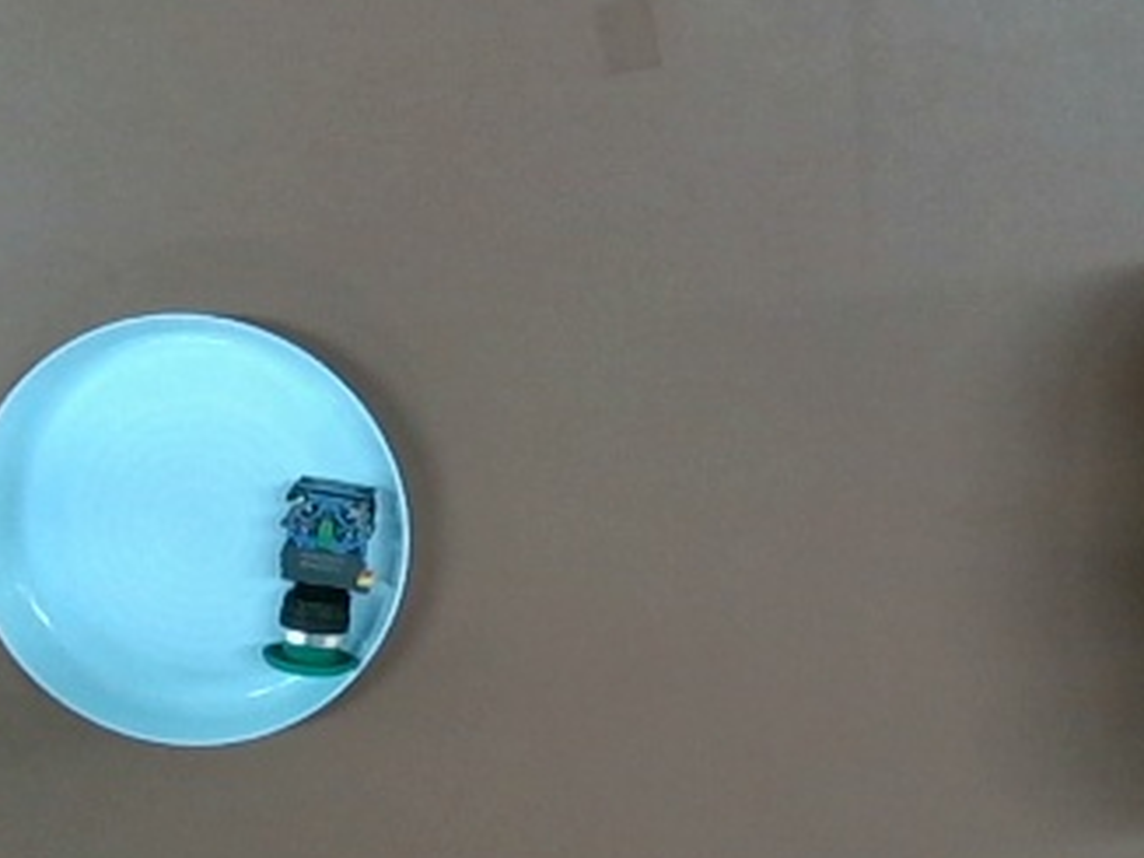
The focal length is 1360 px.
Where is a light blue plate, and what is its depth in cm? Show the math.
Location: (138, 471)
Endpoints: (187, 316), (187, 744)
Span in the image = 744 - 316 = 428 px
Physical span ≈ 18.3 cm
Distance from the camera = focal length · physical span / span in the image = 1360 · 18.3 / 428 = 58.1 cm
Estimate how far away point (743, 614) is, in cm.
59.2
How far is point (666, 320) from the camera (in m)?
0.57
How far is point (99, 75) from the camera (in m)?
0.56
